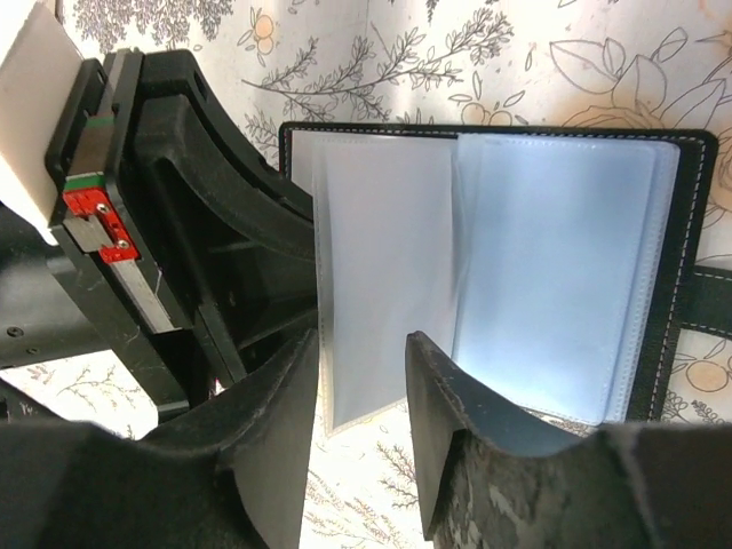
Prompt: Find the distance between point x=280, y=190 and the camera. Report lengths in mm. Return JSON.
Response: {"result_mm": 154}

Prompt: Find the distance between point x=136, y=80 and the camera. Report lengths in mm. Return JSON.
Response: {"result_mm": 121}

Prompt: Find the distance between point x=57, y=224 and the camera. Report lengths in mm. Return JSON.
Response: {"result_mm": 98}

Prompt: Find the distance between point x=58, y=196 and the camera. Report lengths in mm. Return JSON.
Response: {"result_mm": 102}

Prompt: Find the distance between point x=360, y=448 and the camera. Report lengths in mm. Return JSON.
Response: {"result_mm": 234}

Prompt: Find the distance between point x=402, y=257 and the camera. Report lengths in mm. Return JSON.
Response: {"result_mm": 162}

